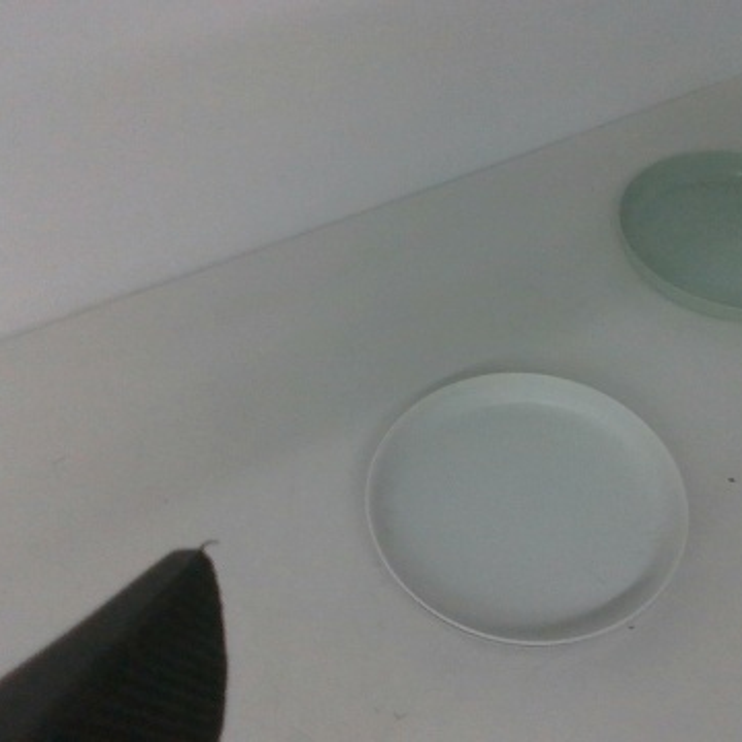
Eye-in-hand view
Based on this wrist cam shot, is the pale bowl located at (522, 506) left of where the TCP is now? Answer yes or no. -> no
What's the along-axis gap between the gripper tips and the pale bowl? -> about 39.0 cm
